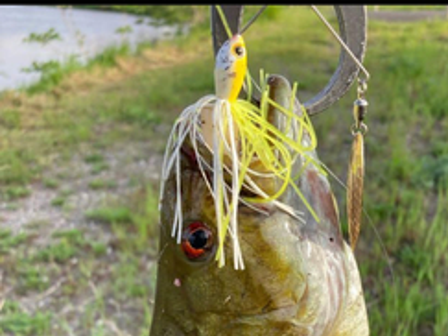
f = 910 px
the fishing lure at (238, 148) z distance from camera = 0.324 m
